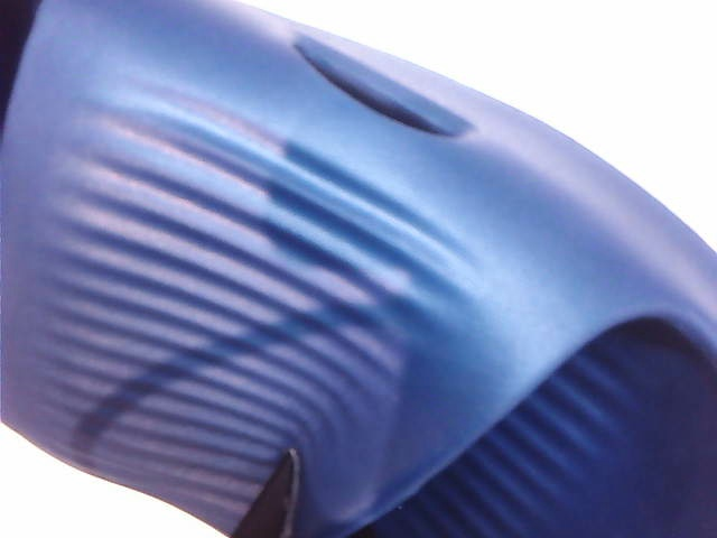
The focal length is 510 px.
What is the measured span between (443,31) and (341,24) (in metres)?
0.05

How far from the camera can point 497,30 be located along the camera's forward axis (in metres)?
0.18

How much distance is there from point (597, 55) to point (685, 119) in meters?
0.04

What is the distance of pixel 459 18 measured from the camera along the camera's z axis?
0.19m

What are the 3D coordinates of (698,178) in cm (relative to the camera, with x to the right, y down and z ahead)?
(9.9, -2.6, 15.1)

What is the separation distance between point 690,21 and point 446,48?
7.9 centimetres

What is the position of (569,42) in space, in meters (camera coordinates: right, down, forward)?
(0.069, -0.076, 0.172)

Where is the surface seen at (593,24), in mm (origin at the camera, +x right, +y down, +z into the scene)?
(76, -81, 170)

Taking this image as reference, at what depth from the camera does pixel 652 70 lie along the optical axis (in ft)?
0.53

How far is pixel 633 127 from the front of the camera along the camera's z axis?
0.16 m

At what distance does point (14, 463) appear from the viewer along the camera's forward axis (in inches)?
9.87

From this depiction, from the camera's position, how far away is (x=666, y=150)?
0.15 metres

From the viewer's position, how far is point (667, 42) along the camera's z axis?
160 millimetres

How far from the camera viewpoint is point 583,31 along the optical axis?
171 millimetres

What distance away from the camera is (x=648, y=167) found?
0.16 meters

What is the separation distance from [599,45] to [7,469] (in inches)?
12.60

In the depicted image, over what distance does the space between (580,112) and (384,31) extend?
0.277ft
